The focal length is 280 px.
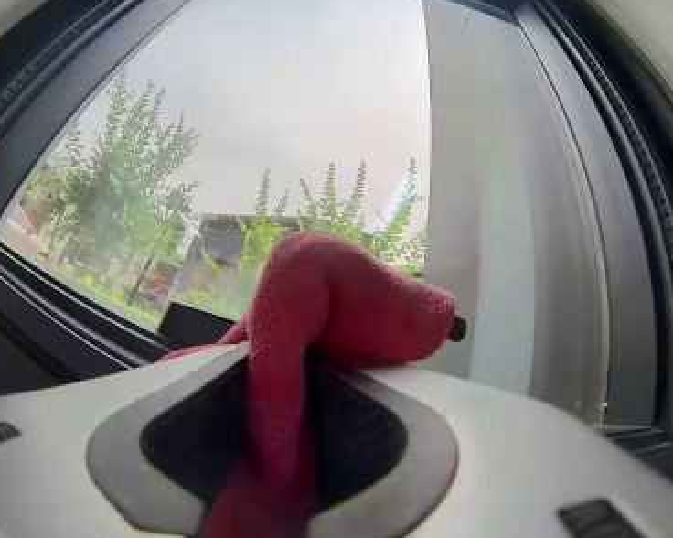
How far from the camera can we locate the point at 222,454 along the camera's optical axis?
0.270ft

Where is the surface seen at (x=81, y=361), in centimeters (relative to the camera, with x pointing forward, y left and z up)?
(8.9, 10.7, -4.6)

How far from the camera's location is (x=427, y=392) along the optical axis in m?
0.073

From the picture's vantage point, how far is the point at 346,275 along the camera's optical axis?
3.96 inches

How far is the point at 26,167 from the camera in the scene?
6.70 inches

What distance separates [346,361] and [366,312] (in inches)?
0.72

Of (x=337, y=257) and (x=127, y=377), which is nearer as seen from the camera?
(x=127, y=377)

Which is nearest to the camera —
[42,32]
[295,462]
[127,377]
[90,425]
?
[90,425]

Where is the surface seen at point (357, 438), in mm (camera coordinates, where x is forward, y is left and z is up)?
(80, -8, -51)

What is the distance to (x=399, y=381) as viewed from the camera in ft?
0.262

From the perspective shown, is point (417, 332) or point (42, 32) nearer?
point (417, 332)

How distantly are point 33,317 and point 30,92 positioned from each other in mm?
269

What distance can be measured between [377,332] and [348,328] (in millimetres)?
10

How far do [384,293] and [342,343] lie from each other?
2.3cm

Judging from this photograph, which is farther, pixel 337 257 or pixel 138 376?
pixel 337 257

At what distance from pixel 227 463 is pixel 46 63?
388 millimetres

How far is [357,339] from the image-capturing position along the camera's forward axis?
0.326 feet

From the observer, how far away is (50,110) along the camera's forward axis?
170 millimetres

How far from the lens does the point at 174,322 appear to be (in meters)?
0.140

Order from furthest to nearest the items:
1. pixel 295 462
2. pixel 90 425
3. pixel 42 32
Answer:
pixel 42 32 → pixel 295 462 → pixel 90 425

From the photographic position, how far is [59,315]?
3.88 inches

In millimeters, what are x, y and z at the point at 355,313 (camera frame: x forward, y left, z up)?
(100, -7, -16)

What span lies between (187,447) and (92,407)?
1.12 inches
